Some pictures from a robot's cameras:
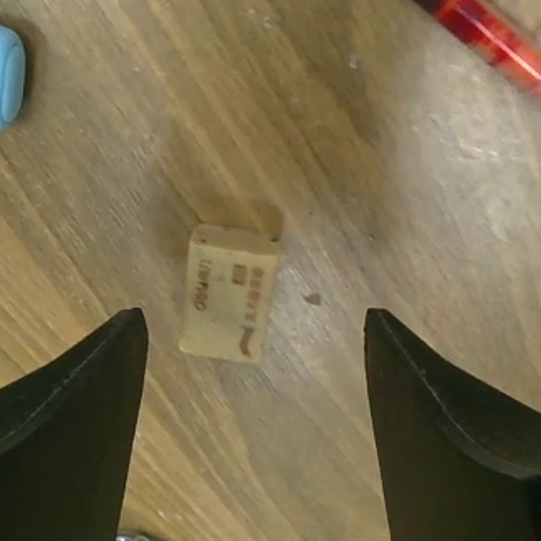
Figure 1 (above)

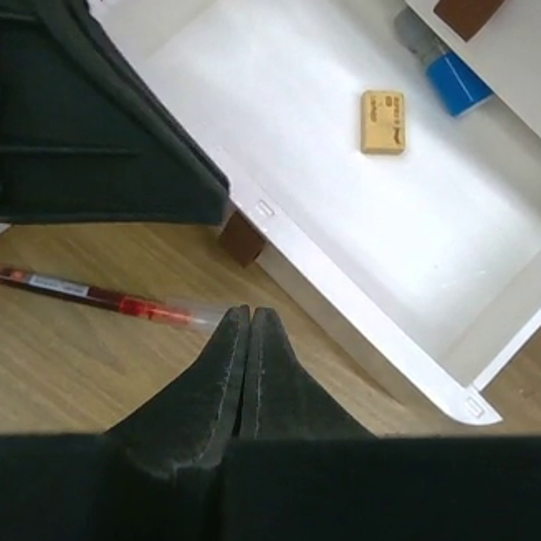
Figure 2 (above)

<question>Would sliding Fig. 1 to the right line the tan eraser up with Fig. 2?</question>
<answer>yes</answer>
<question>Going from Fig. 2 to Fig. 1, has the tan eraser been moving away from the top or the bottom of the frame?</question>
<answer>the top</answer>
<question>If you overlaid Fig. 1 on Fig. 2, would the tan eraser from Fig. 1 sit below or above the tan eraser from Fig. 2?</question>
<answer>below</answer>
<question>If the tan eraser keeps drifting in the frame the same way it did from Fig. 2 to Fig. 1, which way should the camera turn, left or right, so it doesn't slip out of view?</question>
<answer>left</answer>
